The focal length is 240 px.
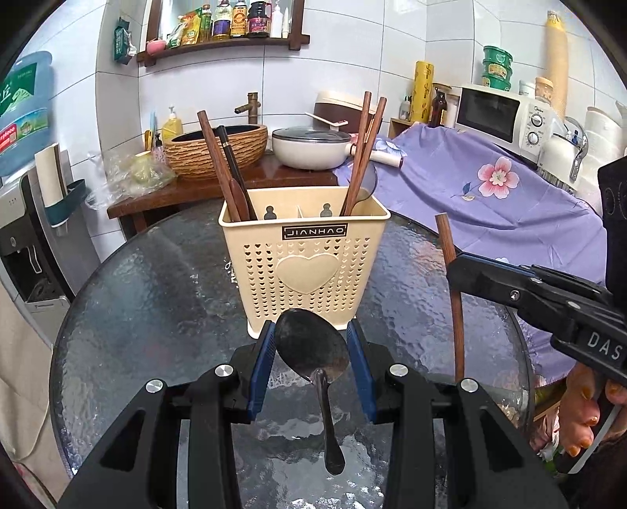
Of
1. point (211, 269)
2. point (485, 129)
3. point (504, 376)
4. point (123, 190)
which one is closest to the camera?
point (504, 376)

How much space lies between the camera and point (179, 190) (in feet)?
2.10

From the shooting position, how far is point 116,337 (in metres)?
0.24

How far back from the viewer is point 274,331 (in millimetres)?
110

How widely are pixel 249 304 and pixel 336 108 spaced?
0.89m

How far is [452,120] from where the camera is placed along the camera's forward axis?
2.667 ft

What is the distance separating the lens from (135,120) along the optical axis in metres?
0.69

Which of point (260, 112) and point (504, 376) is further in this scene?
point (260, 112)

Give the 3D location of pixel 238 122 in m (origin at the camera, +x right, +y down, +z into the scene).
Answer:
(-0.346, -0.650, 0.933)

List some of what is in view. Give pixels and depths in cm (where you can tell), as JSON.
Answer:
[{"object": "purple flowered cloth", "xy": [490, 188], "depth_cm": 62.2}, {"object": "microwave", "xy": [506, 114]}, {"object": "chopstick", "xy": [455, 298], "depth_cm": 12.9}, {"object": "woven bowl", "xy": [188, 156], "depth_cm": 61.6}, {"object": "cream utensil basket", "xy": [304, 255], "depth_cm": 20.4}, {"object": "white pan", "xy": [314, 147], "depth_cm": 69.1}]

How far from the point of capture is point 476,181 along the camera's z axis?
0.68 m

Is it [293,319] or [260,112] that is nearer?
[293,319]

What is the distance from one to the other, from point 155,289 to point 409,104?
53.22 inches

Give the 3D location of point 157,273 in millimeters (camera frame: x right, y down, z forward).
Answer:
(-265, 18, 347)

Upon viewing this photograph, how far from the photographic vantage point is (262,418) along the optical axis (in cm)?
19.6

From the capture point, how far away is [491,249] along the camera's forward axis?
1.885 feet

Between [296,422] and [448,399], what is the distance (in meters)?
0.18

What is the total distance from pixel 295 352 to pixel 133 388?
23.8 cm
